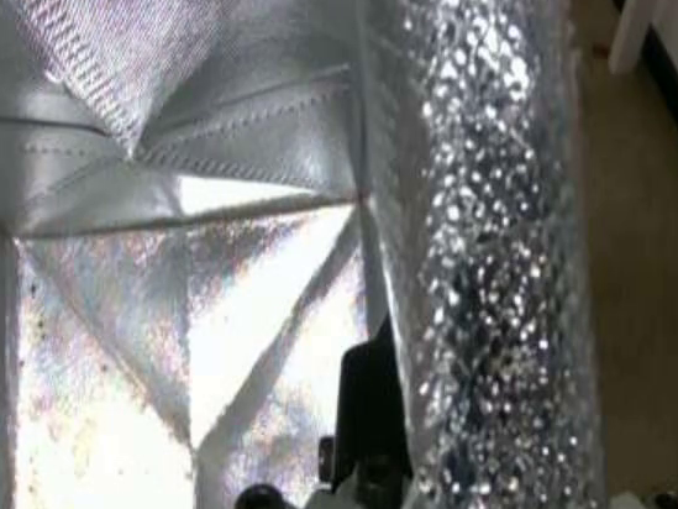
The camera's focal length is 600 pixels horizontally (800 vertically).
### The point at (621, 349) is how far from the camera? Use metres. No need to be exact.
0.90m.

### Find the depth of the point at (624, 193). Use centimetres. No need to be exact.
104cm.

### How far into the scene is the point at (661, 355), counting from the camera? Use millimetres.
896mm.

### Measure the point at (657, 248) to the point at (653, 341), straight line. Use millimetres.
140mm.

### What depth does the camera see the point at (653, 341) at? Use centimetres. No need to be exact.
91cm.

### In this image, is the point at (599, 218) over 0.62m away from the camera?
Yes.

